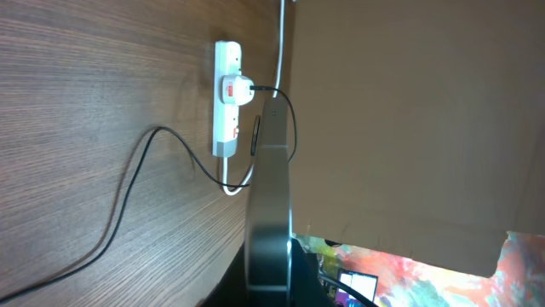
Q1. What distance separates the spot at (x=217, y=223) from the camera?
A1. 22.2 in

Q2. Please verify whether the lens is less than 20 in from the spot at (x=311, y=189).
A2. No

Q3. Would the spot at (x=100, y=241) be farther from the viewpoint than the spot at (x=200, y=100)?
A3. No

